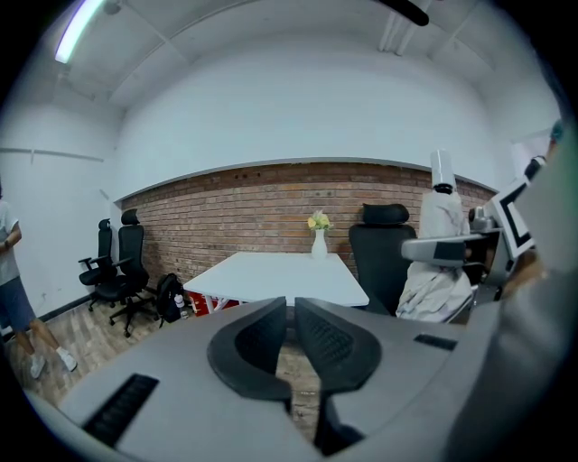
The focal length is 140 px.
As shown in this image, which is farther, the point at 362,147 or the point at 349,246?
the point at 349,246

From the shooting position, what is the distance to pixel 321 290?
1.735ft

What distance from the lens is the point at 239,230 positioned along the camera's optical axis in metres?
1.101

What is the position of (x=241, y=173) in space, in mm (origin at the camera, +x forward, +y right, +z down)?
(1034, -385, -469)

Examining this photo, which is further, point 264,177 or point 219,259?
point 219,259

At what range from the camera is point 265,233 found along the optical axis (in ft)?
3.526

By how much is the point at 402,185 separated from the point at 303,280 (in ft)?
3.536

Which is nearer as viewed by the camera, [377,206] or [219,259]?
[377,206]

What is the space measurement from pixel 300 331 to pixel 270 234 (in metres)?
0.986

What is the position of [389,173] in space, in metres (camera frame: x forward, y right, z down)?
(0.891, 0.800, -0.456)

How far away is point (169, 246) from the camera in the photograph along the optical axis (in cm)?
125.1

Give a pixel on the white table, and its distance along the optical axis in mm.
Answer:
(271, 279), 639 mm

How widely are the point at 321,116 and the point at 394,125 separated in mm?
560

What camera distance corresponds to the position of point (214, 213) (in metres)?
1.113

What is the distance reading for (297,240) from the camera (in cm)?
105.0

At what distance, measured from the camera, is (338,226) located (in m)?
0.998

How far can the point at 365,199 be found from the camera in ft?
3.104

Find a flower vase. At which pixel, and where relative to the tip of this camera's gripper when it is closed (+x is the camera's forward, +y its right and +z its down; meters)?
[320, 242], offset (0.770, 0.198, 0.021)

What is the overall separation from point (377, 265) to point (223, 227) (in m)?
1.222
